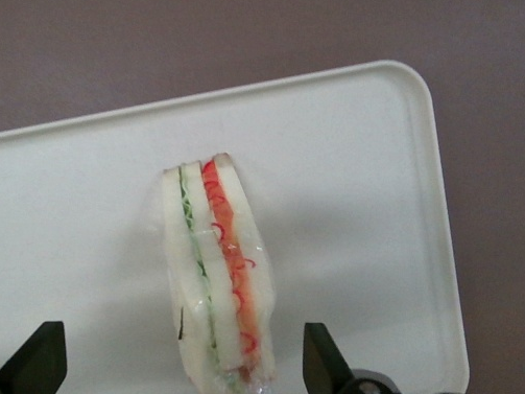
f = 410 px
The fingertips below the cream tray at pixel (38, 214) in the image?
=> Yes.
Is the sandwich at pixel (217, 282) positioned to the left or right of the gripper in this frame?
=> Right.
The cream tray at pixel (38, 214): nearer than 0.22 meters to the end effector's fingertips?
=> Yes.
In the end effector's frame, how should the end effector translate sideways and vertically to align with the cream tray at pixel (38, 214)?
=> Left by 0.107 meters, then up by 0.024 meters.
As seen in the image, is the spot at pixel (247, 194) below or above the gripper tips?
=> Above.
